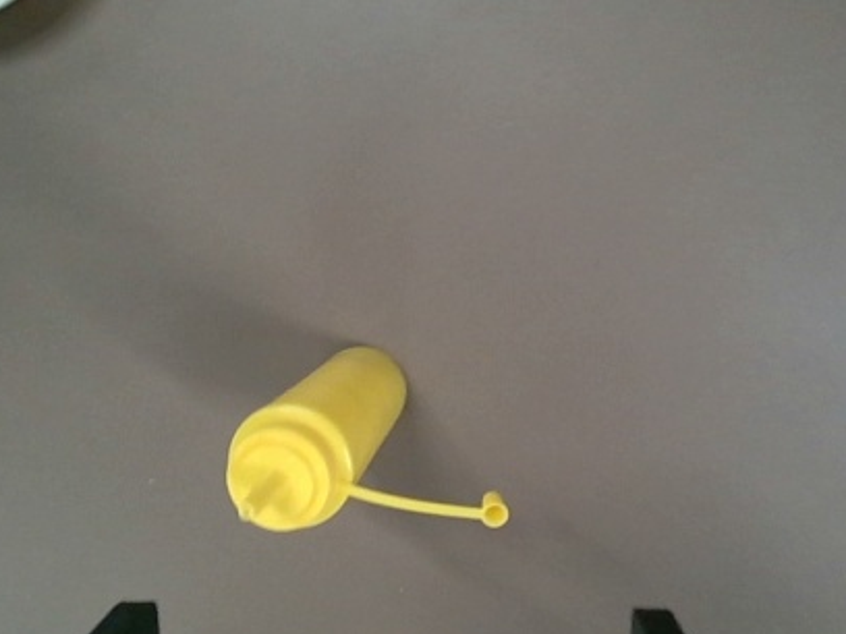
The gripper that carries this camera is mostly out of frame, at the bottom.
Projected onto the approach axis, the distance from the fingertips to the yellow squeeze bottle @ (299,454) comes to 12cm.
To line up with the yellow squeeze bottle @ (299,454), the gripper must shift left.
